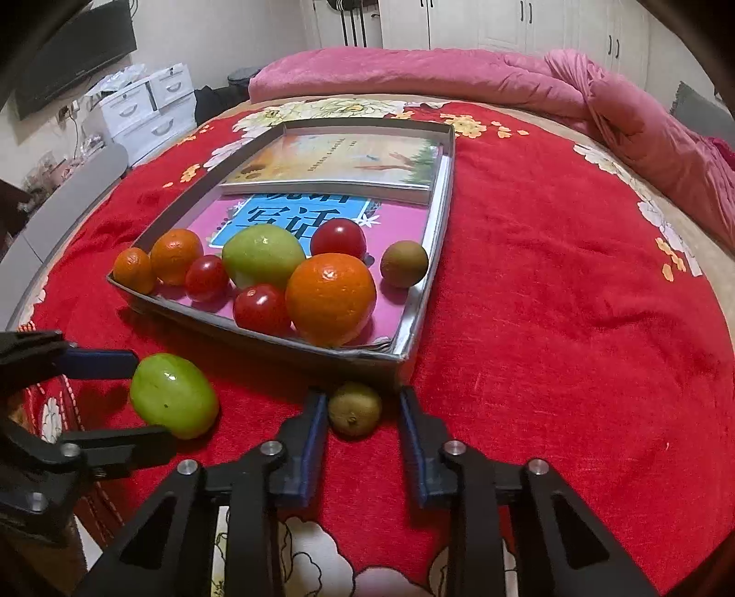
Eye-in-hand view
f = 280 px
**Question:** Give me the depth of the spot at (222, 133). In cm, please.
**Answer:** Maybe 37.4 cm.

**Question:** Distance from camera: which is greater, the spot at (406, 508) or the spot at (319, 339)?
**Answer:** It's the spot at (319, 339).

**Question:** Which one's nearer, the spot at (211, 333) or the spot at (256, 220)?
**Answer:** Going with the spot at (211, 333).

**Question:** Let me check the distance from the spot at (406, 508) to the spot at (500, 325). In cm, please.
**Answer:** My estimate is 9.9 cm.

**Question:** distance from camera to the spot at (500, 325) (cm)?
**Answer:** The camera is 13.5 cm from the spot at (500, 325).

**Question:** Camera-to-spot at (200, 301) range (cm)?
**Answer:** Its depth is about 14.8 cm.

